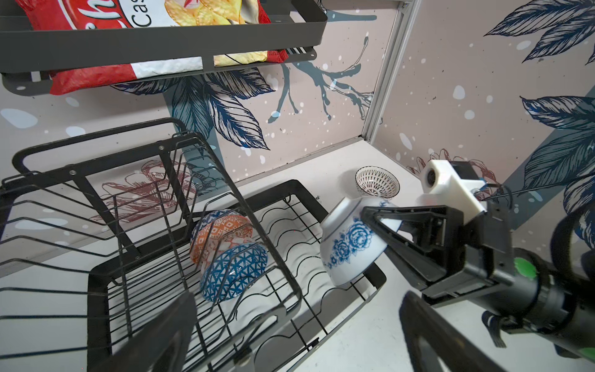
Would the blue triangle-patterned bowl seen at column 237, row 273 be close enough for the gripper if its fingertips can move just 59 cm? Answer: Yes
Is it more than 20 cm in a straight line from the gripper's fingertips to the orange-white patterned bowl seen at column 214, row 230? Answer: Yes
